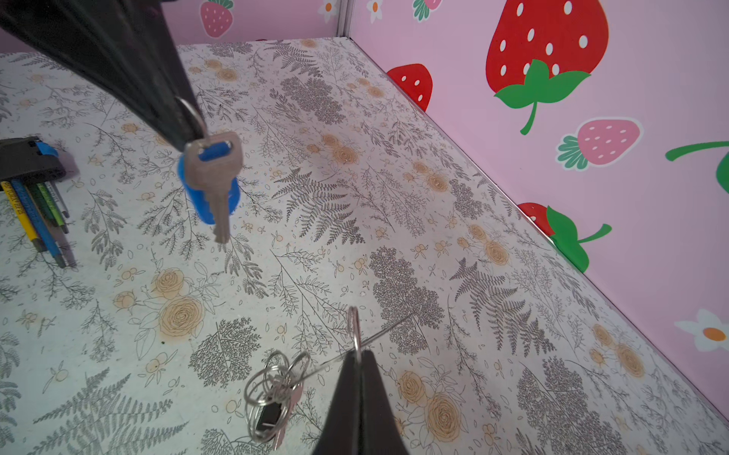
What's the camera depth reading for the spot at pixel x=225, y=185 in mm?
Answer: 105
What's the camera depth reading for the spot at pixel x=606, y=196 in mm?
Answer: 396
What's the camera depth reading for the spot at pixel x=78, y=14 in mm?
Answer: 71
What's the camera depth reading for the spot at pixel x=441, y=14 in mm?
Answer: 508
